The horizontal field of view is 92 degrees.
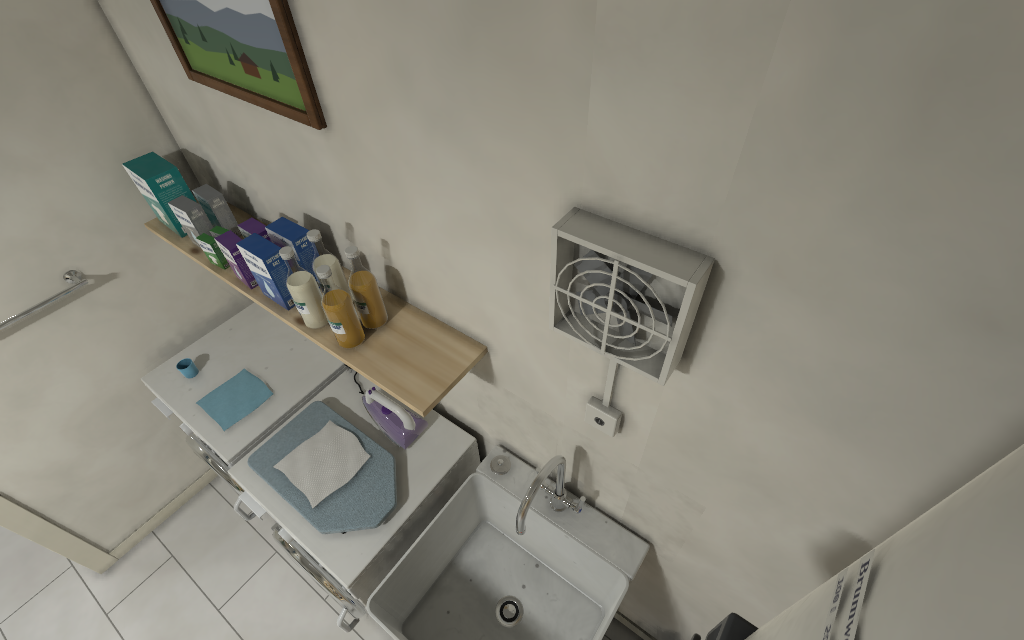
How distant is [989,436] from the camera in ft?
2.102

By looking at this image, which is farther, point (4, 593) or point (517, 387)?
point (4, 593)

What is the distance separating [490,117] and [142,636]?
254.9cm

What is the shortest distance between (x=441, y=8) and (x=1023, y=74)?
684 millimetres

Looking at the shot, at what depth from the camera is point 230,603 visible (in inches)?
83.81

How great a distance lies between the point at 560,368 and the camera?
1.156 m

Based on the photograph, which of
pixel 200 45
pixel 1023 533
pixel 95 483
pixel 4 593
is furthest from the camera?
pixel 4 593

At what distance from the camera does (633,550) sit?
4.614 ft

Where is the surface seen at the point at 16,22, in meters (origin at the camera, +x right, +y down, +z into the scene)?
(-1.337, -0.803, 1.334)

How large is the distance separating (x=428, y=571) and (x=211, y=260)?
1.202m

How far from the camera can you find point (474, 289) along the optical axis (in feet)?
3.843

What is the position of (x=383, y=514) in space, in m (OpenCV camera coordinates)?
(-0.381, 0.577, 1.466)

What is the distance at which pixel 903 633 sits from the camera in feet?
0.911

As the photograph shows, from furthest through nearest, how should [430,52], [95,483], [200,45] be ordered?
[95,483]
[200,45]
[430,52]

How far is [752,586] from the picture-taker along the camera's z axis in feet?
4.060

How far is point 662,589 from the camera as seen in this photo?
1592 mm

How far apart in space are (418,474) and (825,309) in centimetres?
128.5

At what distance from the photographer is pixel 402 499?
1542mm

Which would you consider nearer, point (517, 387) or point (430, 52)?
point (430, 52)

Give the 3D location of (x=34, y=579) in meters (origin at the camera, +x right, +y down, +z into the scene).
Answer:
(-2.146, 1.166, 2.223)

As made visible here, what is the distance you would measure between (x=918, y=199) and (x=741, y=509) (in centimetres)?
76.2

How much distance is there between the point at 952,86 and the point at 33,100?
2.072 m

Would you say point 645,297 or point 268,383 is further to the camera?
point 268,383
